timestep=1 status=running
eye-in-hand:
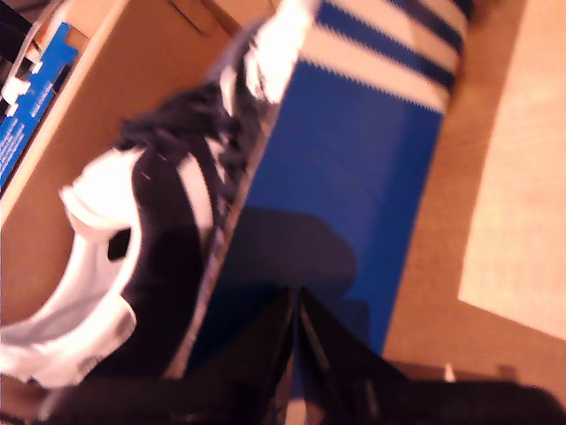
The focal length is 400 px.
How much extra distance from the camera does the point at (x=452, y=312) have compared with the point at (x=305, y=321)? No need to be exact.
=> About 80 millimetres further away.
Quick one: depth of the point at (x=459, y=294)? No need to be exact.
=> Roughly 187 millimetres from the viewpoint.
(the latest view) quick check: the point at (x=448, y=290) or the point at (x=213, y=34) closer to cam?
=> Looks like the point at (x=448, y=290).
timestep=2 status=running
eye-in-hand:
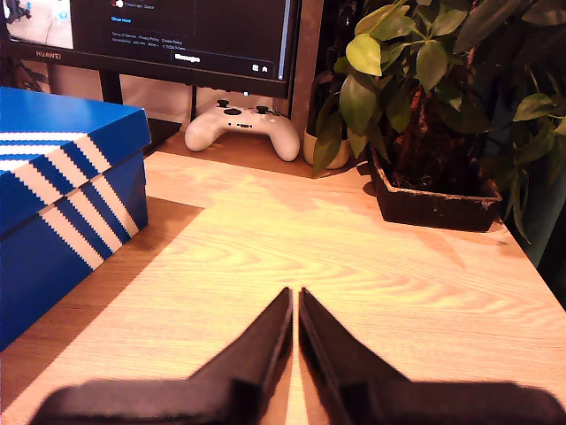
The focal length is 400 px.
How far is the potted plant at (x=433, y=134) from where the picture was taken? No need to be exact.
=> About 474 millimetres from the camera.
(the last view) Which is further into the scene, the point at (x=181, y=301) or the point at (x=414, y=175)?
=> I'd go with the point at (x=414, y=175).
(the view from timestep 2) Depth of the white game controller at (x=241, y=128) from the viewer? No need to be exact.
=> It's about 573 millimetres away.
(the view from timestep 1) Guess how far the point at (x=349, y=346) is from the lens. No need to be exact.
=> Close to 91 millimetres.
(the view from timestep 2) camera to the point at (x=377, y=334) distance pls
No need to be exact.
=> Somewhere near 305 millimetres.
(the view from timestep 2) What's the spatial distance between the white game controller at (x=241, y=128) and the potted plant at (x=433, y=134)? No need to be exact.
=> About 258 millimetres apart.
